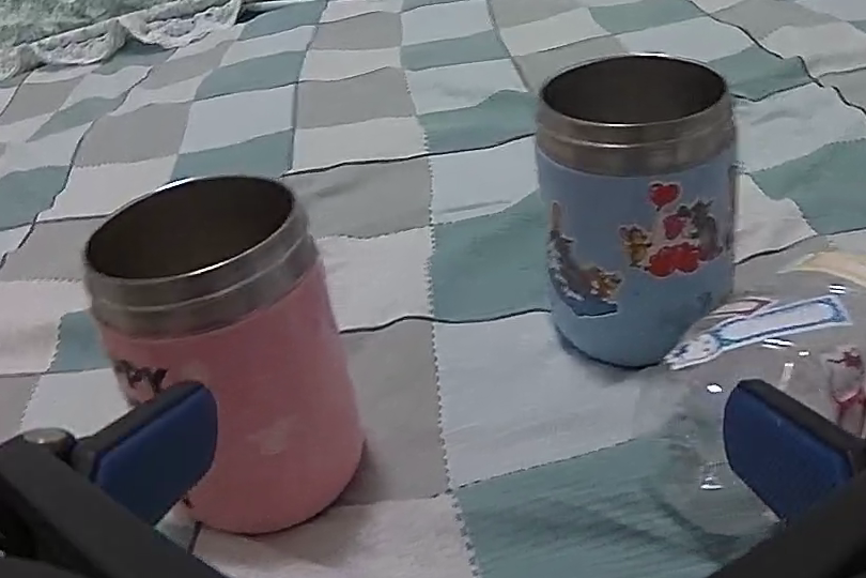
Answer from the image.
> How wide does the hand have to open to take the blue cartoon cup seen at (635,215)?
Approximately 7.3 centimeters.
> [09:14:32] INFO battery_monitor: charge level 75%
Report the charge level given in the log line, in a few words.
75%
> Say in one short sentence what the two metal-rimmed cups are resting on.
The two cups are resting on a checked cloth.
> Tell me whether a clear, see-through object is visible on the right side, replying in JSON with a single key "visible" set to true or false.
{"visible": true}
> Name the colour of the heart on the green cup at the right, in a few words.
The heart is red, but that cup is blue.
> Please, the length of the blue cartoon cup seen at (635,215)?
Approximately 13.2 centimeters.
